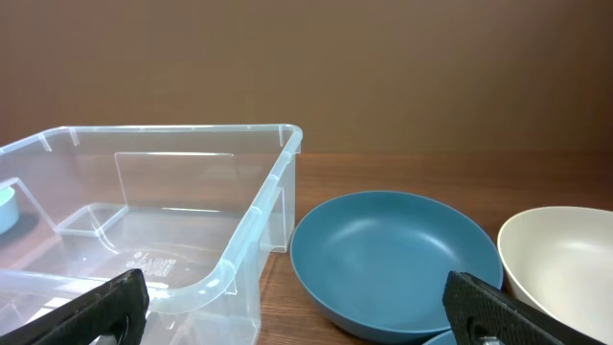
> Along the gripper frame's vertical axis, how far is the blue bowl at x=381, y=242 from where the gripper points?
Down 0.170 m.
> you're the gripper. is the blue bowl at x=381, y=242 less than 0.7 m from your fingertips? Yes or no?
Yes.
